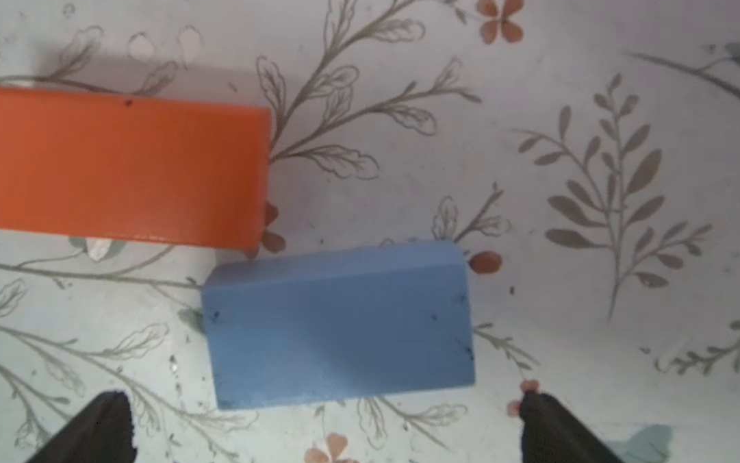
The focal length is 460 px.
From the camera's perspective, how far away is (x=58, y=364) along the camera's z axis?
0.121 metres

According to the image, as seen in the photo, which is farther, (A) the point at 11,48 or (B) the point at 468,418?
(B) the point at 468,418

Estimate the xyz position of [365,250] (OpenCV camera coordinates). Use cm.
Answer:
(-0.2, 0.4, 11.8)

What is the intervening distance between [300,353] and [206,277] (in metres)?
0.031

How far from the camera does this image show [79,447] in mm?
78

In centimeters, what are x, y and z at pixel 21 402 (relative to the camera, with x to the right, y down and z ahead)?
(-9.5, 4.3, 12.4)

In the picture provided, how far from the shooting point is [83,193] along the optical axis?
0.314 ft

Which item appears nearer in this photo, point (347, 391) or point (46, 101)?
point (46, 101)

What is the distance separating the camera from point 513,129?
11.3 centimetres

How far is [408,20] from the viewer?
0.104 metres

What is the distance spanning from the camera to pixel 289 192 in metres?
0.114

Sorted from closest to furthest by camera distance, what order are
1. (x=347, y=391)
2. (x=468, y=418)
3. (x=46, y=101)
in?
(x=46, y=101) → (x=347, y=391) → (x=468, y=418)

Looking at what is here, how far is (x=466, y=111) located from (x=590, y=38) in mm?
33

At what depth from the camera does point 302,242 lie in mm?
117

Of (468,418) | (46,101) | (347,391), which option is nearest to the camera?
(46,101)

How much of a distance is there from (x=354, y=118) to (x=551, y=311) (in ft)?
0.225

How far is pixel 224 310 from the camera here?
0.344 ft

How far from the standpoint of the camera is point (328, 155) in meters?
0.112

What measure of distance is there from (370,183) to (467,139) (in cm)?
2.6

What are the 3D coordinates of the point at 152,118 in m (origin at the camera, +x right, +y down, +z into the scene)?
(-0.047, -0.023, 0.092)

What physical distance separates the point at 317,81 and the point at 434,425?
3.55 inches

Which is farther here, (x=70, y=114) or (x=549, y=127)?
(x=549, y=127)

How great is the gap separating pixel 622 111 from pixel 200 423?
132 mm
